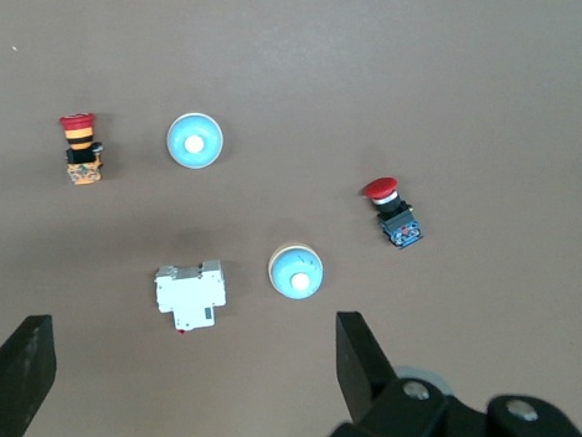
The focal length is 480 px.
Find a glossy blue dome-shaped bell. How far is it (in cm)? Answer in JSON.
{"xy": [194, 133], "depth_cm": 52.5}
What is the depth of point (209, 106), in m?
0.559
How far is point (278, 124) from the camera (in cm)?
56.3
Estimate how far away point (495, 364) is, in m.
0.604
